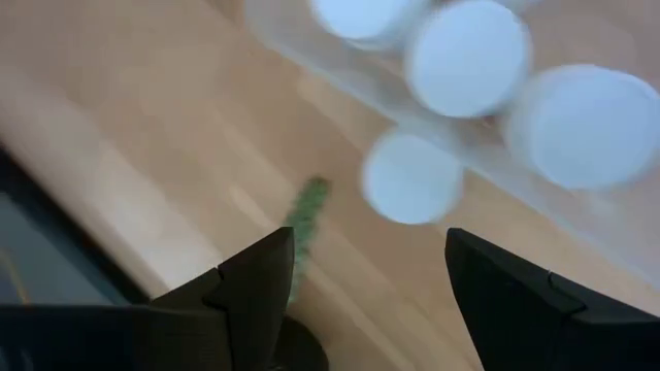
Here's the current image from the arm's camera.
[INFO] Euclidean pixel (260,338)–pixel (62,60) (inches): 11.9
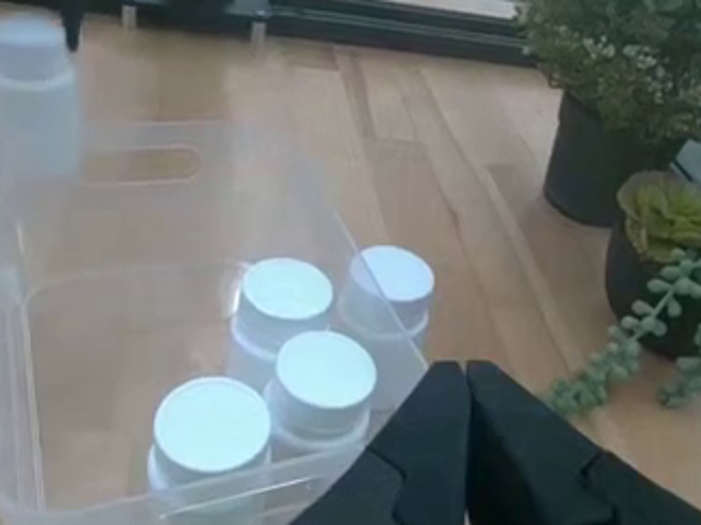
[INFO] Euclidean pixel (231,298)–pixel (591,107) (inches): 9.3
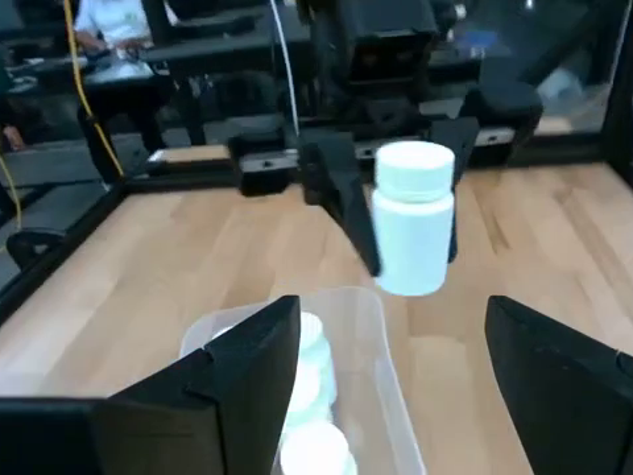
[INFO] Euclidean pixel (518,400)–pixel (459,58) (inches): 37.5
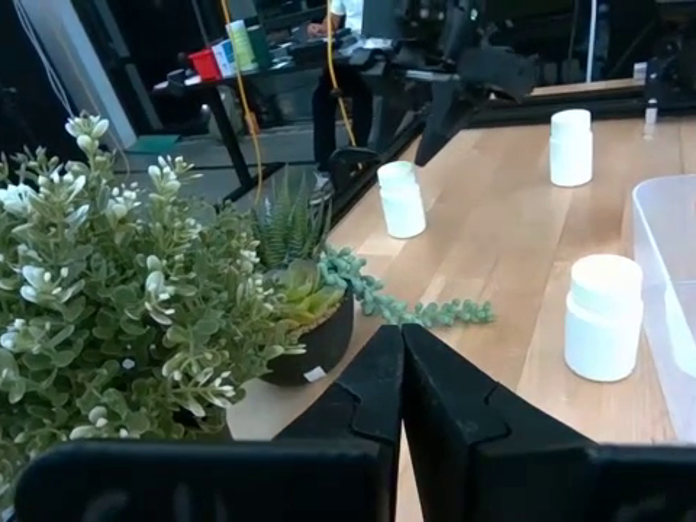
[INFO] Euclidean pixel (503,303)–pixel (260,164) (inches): 114.3
